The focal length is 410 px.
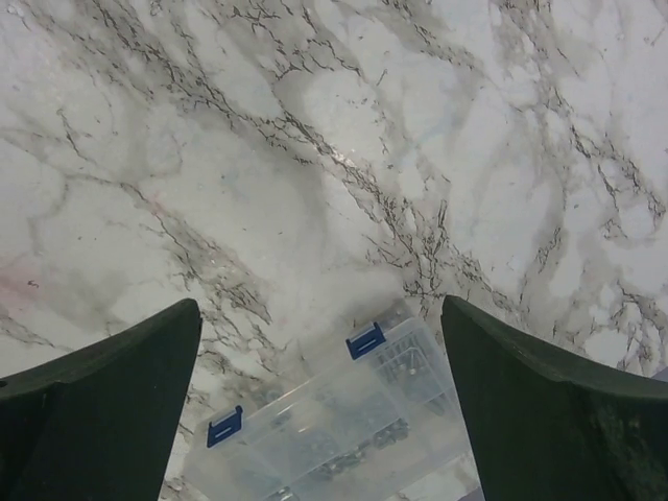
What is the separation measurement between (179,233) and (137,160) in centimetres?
5.1

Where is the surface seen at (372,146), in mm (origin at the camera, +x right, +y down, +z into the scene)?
(23, -70, 271)

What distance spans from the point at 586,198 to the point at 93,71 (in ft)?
1.15

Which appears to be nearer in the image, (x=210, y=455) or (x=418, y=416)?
(x=210, y=455)

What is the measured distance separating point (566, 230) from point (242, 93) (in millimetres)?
265

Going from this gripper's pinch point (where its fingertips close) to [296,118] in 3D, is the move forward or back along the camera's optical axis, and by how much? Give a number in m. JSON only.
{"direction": "forward", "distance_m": 0.107}

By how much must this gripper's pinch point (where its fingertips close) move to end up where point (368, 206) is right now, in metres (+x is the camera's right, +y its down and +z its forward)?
(0.028, -0.052, 0.137)

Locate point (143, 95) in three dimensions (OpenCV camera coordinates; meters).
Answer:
(-0.112, -0.091, 0.235)

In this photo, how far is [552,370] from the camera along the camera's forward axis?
0.262 ft

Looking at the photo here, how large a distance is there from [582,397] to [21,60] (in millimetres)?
288

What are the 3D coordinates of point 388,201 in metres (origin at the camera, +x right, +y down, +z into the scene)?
(0.036, -0.036, 0.288)

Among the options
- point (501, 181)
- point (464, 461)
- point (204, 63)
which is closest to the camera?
point (204, 63)

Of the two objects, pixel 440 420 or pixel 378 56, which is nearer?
pixel 378 56

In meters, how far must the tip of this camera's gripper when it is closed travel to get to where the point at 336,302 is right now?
0.16

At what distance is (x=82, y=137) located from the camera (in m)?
0.24

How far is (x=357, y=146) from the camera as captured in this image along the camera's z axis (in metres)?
0.27

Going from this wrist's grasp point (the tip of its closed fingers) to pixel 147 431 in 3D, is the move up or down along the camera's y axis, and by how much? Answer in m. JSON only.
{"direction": "down", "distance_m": 0.027}

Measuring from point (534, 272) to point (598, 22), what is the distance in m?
0.18

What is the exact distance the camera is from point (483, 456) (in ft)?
0.36

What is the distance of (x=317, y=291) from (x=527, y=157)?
18.2 cm

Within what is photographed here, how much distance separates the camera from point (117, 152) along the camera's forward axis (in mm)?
243

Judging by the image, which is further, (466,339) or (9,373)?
(9,373)

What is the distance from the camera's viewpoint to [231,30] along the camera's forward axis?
0.23 meters

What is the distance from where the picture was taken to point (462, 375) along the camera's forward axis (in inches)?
4.94

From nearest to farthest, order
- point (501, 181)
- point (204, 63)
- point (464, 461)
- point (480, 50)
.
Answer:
point (204, 63)
point (480, 50)
point (501, 181)
point (464, 461)

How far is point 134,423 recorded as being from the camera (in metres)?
0.10

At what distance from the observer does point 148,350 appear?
0.352ft
